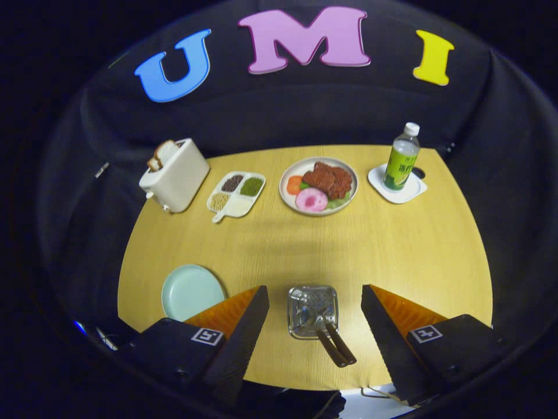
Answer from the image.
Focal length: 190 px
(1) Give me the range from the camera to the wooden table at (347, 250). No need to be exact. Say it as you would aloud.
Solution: thirty-six centimetres
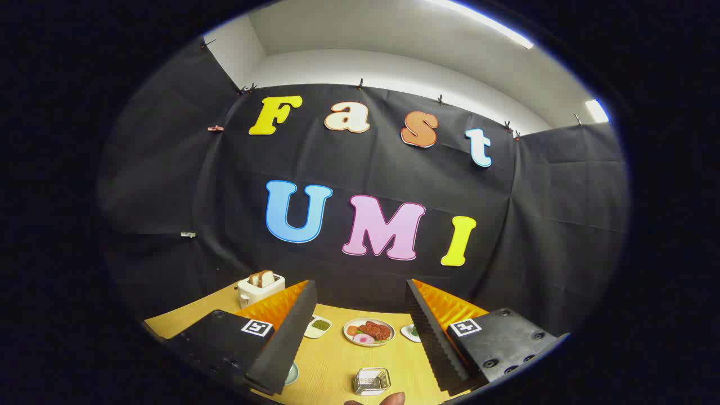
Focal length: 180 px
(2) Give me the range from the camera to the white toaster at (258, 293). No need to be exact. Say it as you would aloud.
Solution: fifty-two centimetres
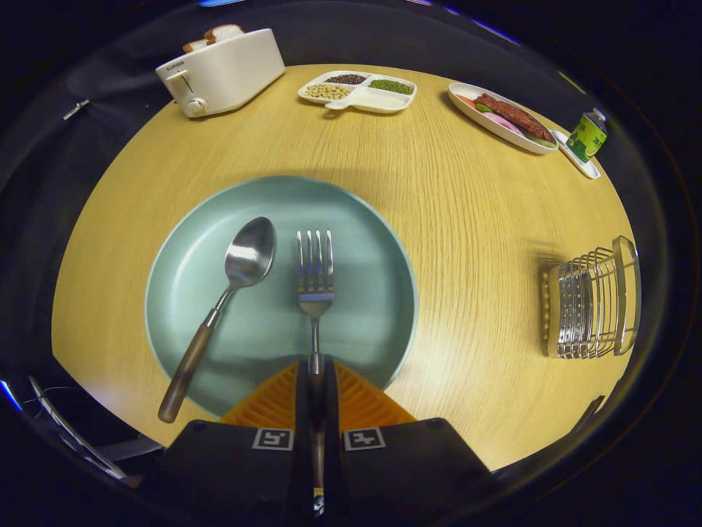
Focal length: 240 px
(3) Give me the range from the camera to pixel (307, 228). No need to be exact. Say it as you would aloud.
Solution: eighteen centimetres
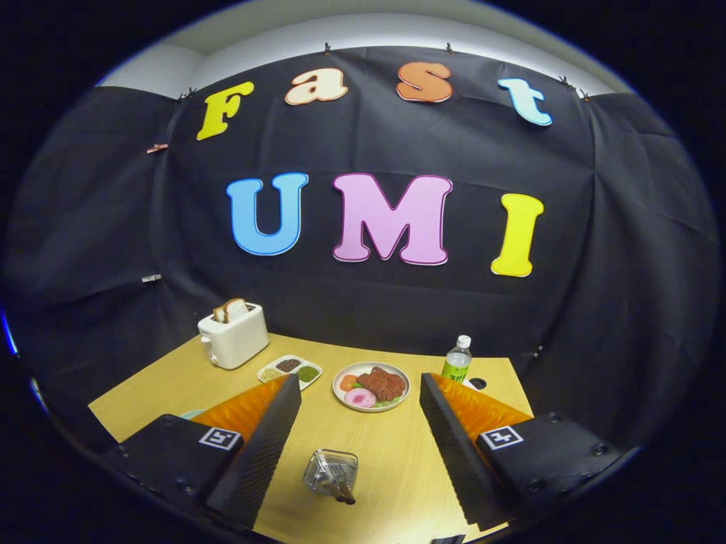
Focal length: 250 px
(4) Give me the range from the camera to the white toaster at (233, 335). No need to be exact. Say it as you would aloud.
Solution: sixty-four centimetres
